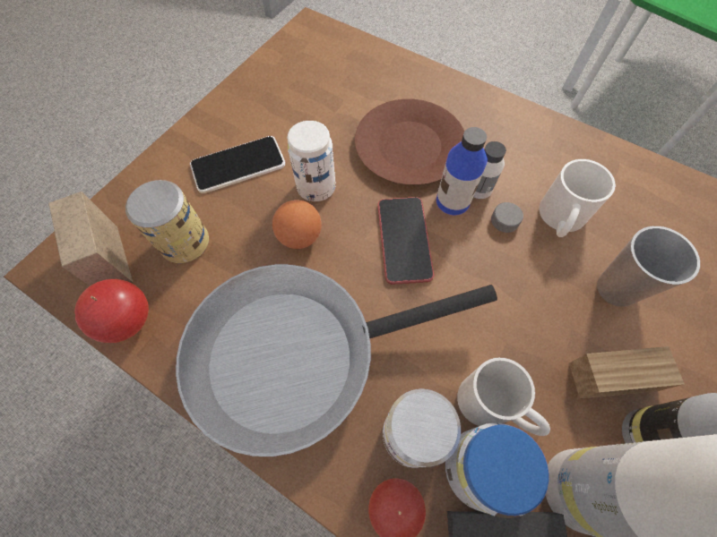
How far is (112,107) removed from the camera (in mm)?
1751

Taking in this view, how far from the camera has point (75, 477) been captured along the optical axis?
1147mm

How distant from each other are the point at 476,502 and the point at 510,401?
0.478 feet

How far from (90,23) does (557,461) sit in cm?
254.3

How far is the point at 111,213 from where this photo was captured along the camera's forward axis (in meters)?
0.66

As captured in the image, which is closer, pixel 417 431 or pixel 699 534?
pixel 699 534

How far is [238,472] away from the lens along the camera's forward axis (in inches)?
45.29

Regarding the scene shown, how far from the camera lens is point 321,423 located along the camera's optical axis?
50.6 centimetres

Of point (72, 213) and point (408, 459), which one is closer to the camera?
point (408, 459)

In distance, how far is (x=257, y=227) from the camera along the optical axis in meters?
0.65

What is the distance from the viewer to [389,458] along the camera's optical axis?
0.51 metres

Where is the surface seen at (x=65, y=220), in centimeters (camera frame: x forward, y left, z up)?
(54.7, 38.2, 6.3)

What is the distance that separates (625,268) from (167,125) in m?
1.72

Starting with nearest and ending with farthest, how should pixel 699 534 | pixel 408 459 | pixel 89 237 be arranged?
pixel 699 534
pixel 408 459
pixel 89 237

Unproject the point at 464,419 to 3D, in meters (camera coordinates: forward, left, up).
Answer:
(0.526, -0.133, -0.190)

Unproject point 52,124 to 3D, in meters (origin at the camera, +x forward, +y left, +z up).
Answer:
(1.712, 1.251, 0.588)

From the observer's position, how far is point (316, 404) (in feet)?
1.74

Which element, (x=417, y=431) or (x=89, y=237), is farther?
(x=89, y=237)

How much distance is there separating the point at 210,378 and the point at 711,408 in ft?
1.81

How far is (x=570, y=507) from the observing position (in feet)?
1.43

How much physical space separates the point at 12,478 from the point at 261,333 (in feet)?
3.64

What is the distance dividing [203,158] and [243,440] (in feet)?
1.50

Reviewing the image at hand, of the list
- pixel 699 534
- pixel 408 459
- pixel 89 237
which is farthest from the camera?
pixel 89 237
